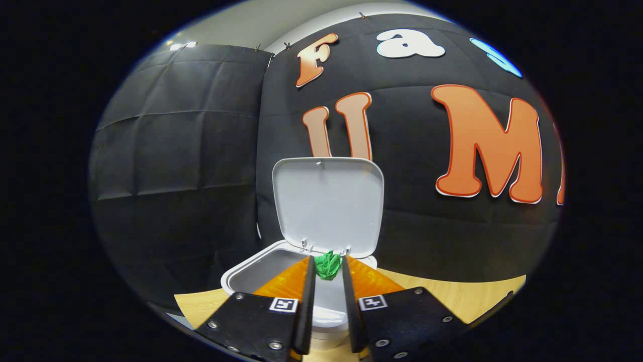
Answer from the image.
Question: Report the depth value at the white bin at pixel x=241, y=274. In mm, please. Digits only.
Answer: 195

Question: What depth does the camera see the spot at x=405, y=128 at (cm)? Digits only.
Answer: 33.8

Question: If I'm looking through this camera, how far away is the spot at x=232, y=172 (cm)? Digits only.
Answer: 62.8

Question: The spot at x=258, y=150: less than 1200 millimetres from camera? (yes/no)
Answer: yes

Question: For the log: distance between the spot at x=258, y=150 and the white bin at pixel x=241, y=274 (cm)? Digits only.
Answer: 66.5

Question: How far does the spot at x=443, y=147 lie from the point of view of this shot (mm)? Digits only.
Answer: 284

